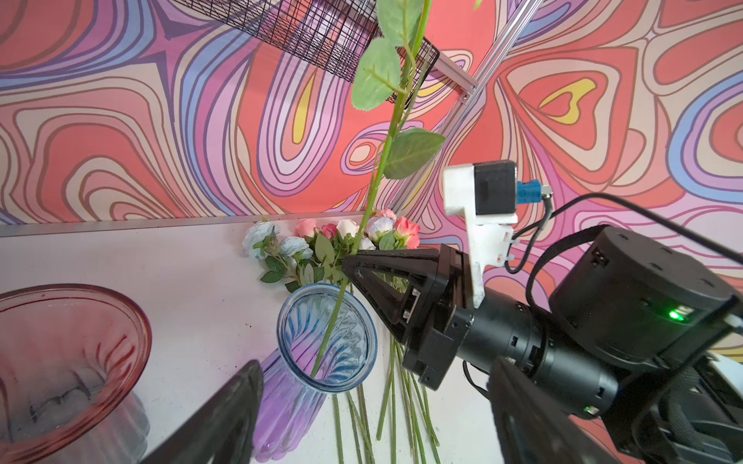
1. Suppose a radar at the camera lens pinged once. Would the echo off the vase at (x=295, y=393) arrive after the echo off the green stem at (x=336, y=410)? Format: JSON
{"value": "no"}
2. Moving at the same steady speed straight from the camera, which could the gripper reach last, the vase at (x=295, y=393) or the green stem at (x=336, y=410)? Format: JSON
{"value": "the green stem"}
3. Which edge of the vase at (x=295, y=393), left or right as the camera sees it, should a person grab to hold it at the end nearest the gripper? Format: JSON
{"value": "right"}
